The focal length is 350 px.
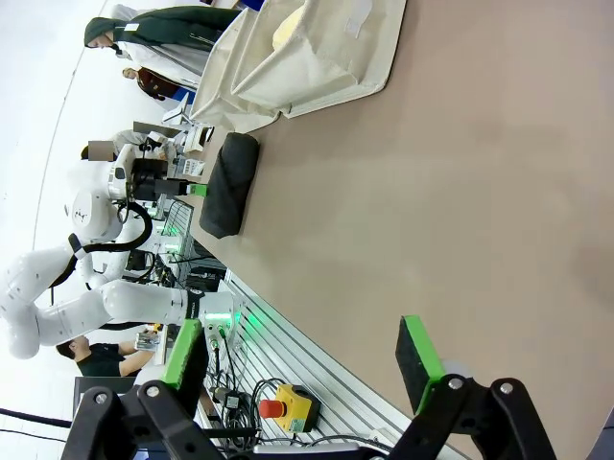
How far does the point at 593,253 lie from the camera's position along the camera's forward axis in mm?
174

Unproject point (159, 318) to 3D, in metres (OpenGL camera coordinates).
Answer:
(-0.422, -0.233, -0.911)

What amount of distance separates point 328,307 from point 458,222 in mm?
192

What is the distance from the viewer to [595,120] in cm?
17.8

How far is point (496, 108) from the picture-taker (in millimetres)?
257

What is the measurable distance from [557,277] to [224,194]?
23.43 inches

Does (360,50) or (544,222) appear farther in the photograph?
(360,50)

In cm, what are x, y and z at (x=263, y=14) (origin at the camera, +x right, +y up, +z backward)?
(-8.4, 41.8, -55.9)

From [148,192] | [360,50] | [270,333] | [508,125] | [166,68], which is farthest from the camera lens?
[166,68]

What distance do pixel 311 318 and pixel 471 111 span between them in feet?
1.00

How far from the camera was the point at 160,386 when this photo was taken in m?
0.09

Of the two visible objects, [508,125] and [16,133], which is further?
[16,133]

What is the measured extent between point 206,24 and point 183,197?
123.0 centimetres

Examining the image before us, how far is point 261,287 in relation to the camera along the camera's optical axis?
22.55 inches

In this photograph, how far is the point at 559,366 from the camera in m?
0.18

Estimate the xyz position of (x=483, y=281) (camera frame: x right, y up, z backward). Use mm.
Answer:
(137, -35, -248)

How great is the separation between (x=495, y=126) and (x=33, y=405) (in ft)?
16.93

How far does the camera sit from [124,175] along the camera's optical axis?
0.63 metres

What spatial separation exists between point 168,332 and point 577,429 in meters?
2.06

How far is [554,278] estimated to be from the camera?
0.20 meters

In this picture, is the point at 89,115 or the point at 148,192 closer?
the point at 148,192

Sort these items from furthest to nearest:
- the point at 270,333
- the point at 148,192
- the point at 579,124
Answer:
the point at 270,333 > the point at 148,192 > the point at 579,124

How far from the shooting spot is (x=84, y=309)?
2.597ft
